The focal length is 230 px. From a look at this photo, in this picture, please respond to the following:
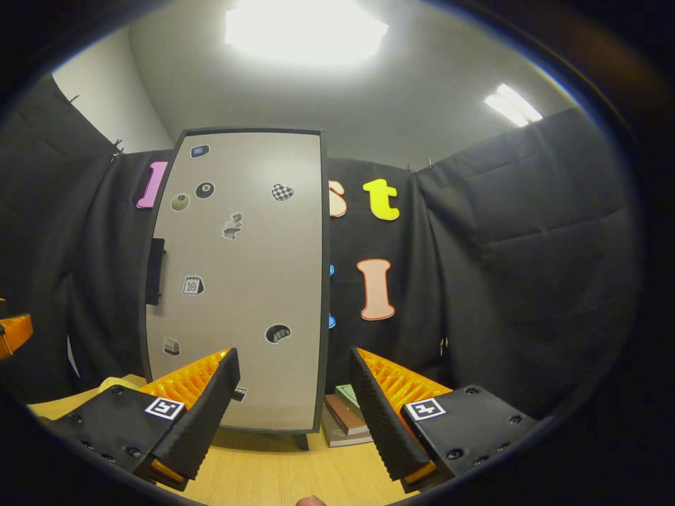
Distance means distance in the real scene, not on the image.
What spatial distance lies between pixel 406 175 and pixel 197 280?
1.209 m

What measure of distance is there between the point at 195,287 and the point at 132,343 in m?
0.728

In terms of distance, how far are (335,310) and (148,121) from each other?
9.167 ft

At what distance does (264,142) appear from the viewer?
1.464ft

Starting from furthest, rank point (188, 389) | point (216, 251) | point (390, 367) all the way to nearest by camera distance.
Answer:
point (216, 251)
point (390, 367)
point (188, 389)

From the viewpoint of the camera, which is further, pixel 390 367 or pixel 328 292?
pixel 328 292

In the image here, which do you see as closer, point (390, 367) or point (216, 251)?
point (390, 367)

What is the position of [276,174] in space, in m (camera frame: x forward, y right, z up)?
(0.431, -0.122, 0.189)

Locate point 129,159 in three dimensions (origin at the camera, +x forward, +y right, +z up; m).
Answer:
(0.694, -1.060, 0.600)

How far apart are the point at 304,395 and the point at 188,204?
482mm

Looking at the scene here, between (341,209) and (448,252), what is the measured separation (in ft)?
1.812

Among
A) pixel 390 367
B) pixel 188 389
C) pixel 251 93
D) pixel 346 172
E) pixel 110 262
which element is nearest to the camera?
pixel 188 389

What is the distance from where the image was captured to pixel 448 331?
83.6 cm

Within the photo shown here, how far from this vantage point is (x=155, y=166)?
0.705 meters

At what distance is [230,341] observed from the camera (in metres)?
0.330

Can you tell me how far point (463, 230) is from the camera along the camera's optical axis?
34.62 inches

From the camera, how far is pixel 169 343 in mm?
288

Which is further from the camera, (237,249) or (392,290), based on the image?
(392,290)

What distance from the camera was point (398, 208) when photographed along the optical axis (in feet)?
3.711

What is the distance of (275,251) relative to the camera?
0.394m

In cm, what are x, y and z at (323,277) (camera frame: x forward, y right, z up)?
(40.6, -2.4, -5.0)

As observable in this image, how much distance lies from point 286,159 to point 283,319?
37.9 cm

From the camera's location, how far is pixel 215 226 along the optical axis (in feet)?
1.225
